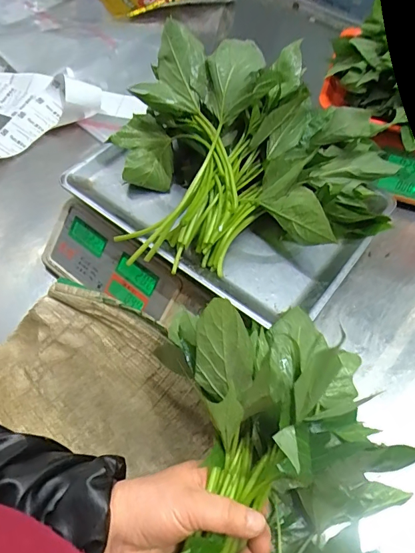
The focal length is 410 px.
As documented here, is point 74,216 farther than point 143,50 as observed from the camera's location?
No

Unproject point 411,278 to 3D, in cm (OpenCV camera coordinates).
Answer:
(27.9, 0.2, 56.4)

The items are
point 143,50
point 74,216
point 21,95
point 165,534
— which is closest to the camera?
point 165,534

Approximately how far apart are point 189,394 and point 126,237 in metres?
0.186

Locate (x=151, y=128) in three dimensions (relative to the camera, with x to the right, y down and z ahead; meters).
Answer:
(-0.065, -0.173, 0.482)

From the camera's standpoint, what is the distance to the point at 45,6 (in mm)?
840

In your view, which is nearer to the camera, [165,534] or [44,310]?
[165,534]

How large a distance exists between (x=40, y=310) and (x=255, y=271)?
25.5 cm

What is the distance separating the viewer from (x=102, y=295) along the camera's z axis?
18.91 inches

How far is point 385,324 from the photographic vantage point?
52.8 centimetres

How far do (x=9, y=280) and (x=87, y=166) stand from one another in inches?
7.25

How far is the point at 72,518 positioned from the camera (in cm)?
27.6

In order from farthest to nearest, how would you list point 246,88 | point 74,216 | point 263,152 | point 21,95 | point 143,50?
1. point 143,50
2. point 21,95
3. point 74,216
4. point 263,152
5. point 246,88

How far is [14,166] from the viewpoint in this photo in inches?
25.44

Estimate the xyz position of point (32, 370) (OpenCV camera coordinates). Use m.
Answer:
(-0.199, 0.107, 0.469)

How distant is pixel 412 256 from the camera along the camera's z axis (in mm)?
589

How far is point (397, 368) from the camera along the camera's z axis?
498mm

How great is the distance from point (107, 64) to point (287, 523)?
2.552ft

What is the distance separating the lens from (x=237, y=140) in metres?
0.450

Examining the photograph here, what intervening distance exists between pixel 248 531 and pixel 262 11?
112.1cm

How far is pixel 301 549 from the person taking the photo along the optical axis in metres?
0.395

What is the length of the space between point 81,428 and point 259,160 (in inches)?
13.91
